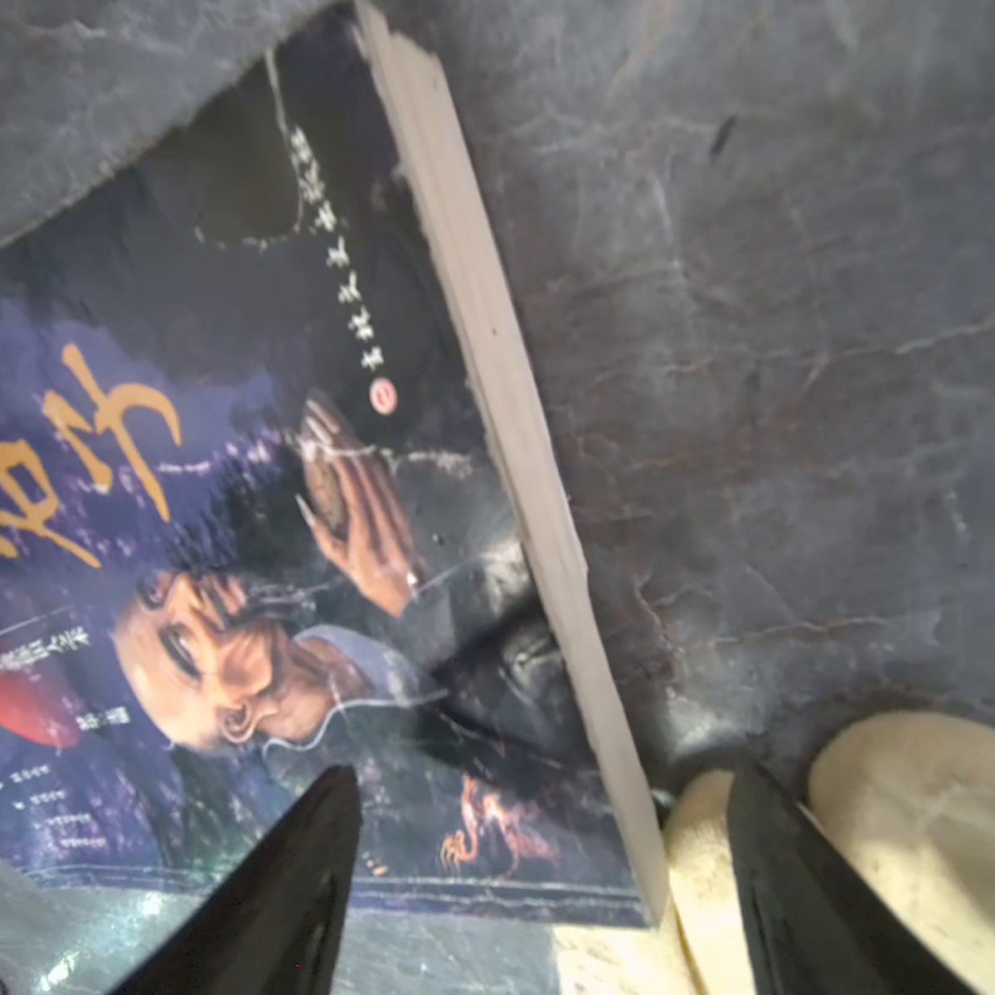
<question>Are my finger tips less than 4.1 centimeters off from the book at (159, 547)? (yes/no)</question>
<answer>no</answer>
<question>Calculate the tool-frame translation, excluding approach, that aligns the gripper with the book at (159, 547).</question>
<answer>7.8 centimeters to the left / 2.4 centimeters up</answer>
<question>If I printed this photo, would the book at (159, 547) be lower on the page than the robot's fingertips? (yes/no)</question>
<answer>no</answer>
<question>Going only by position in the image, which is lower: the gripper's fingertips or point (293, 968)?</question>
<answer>point (293, 968)</answer>
